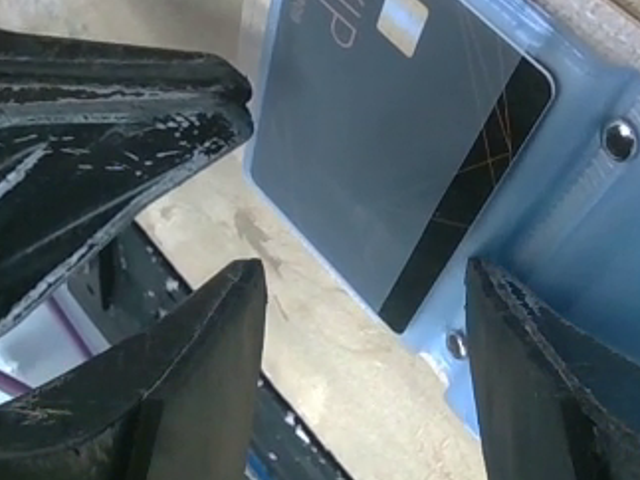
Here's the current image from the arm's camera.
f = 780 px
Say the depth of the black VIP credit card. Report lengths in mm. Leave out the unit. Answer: 135
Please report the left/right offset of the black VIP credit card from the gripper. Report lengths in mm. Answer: right by 7
